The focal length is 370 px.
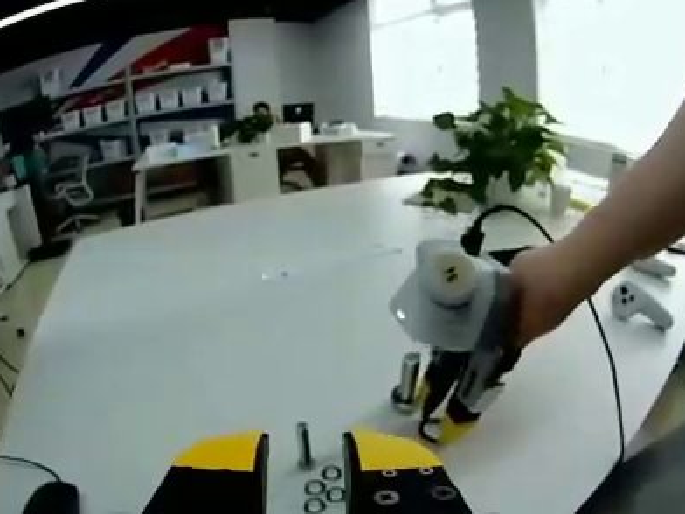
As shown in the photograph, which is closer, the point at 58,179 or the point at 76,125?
the point at 58,179

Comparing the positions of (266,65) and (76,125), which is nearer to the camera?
(76,125)

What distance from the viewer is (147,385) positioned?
38.8 cm

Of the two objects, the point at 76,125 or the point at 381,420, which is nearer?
the point at 381,420

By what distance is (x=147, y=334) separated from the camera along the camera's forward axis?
485 millimetres

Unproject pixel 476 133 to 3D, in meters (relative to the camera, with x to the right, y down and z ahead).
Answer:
(0.383, -0.346, 0.958)

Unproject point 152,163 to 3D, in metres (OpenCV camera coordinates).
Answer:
(-1.515, -0.776, 2.644)

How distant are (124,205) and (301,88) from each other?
10.131 feet

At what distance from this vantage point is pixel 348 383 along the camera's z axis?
401mm

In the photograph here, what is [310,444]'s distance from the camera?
0.32m

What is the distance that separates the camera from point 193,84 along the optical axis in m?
4.42

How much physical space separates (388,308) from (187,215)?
780mm

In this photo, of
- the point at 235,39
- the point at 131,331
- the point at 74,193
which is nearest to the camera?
the point at 131,331

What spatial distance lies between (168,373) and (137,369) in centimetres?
5.0

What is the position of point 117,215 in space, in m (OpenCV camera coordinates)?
(-2.455, -0.478, 3.516)

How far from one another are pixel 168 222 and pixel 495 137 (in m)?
0.97

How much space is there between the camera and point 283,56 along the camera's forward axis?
16.104 feet

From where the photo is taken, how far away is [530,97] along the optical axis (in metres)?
2.22

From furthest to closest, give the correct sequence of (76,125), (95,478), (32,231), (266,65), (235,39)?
(266,65) > (235,39) > (76,125) > (32,231) > (95,478)

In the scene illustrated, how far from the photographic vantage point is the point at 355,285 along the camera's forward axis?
2.029 feet

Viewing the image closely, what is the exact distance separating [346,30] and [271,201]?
4207mm

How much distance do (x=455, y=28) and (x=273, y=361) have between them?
336.8cm

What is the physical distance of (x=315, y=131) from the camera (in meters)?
3.67
